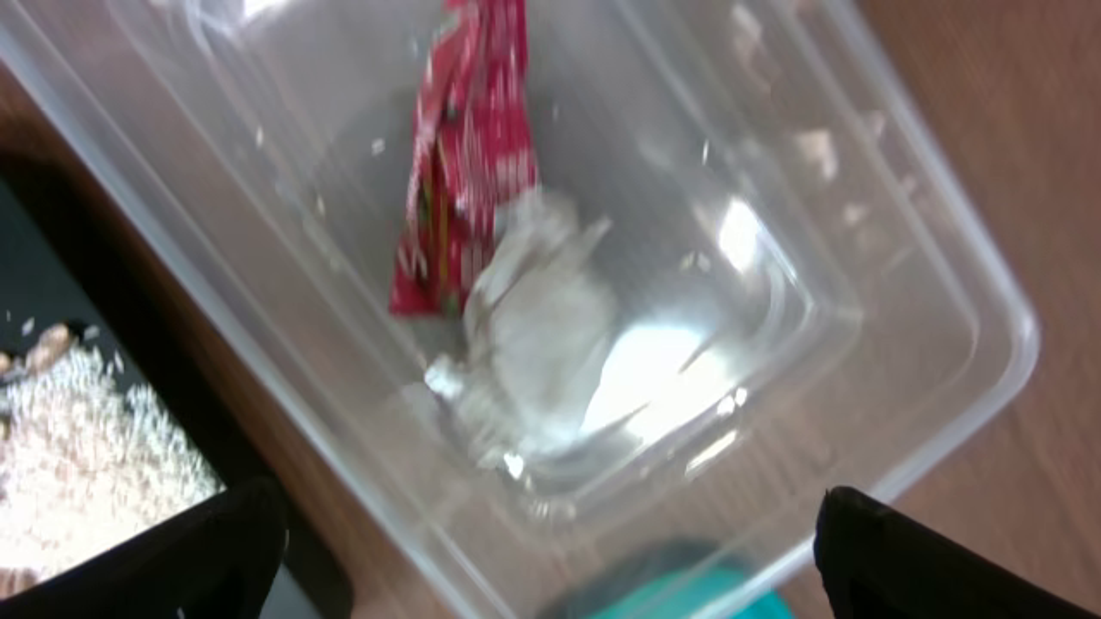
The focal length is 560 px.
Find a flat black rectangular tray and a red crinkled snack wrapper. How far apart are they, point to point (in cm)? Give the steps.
Flat black rectangular tray: at (50, 310), depth ≈ 24.2 cm
Red crinkled snack wrapper: at (460, 155), depth ≈ 22.1 cm
Difference in the image plane ≈ 19.3 cm
Depth difference = 24.2 - 22.1 = 2.1 cm
Distance = √(difference in the image plane² + depth difference²) = √(19.3² + 2.1²) = 19.4 cm
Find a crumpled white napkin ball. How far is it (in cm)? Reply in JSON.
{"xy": [535, 318], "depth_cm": 25.7}
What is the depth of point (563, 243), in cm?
25.4
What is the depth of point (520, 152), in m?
0.234
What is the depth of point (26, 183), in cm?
21.9
